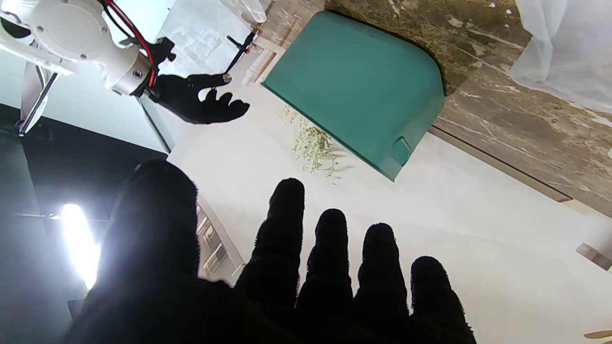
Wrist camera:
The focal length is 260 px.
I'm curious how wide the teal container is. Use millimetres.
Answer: 138
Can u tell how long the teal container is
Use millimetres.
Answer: 233
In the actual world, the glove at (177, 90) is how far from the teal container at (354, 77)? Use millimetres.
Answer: 308
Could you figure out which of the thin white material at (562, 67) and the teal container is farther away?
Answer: teal container
